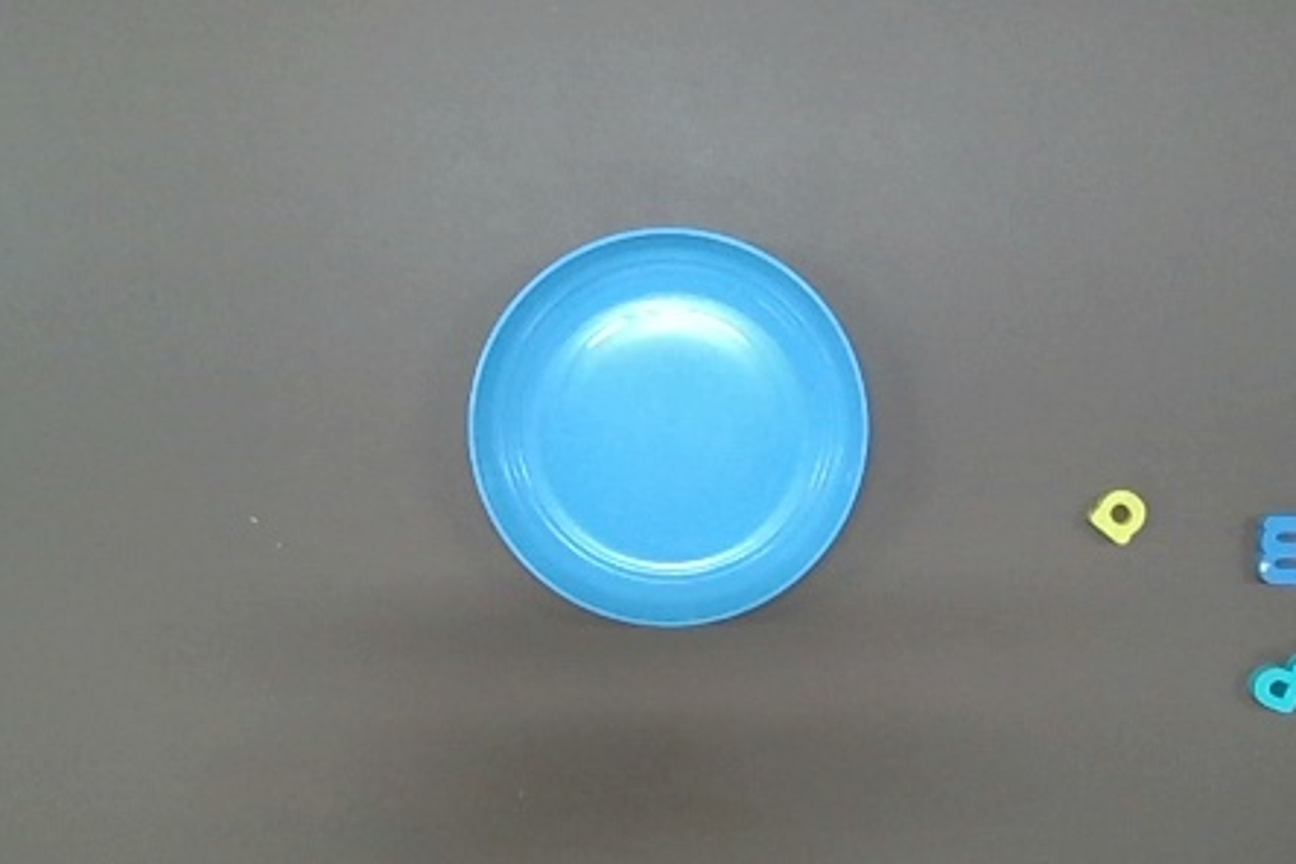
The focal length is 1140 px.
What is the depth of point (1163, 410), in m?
0.580
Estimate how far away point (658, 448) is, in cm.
57.9
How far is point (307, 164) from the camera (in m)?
0.570
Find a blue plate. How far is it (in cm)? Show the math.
Position in the image: (669, 410)
Opposite edges: (668, 229), (668, 626)
Span in pixels = 626 − 229 = 397 px
Physical span ≈ 19.7 cm
Distance = focal length × physical span / span in pixels = 1140 × 19.7 / 397 = 56.6 cm
